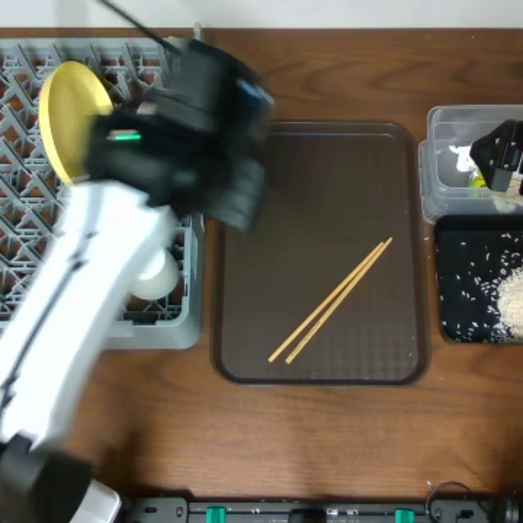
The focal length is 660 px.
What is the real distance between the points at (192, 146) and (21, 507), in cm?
25.3
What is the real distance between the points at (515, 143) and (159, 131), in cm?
34.9
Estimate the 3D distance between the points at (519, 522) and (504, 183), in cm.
35.4
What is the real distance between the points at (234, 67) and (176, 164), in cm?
11.8
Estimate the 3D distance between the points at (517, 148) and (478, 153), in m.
0.064
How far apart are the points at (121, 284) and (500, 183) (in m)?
0.385
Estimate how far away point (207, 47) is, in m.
0.504
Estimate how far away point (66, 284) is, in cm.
42.7
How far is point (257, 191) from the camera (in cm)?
62.4
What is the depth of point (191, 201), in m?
0.478
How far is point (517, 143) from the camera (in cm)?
62.3
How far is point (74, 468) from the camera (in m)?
0.450
